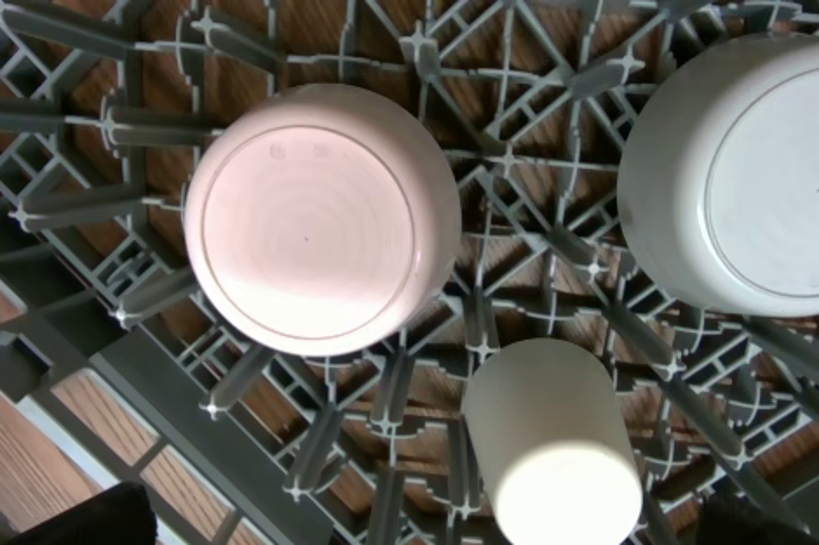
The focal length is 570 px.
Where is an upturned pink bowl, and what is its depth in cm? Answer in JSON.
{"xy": [319, 220], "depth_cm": 20.8}
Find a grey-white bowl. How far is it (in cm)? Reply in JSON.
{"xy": [811, 166], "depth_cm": 20.0}
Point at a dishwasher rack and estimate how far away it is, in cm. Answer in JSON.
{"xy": [530, 105], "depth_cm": 27.5}
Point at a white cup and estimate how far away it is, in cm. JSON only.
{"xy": [555, 462], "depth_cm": 21.1}
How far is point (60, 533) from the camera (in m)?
0.073
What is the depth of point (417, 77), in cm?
27.5
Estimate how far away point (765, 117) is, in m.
0.195
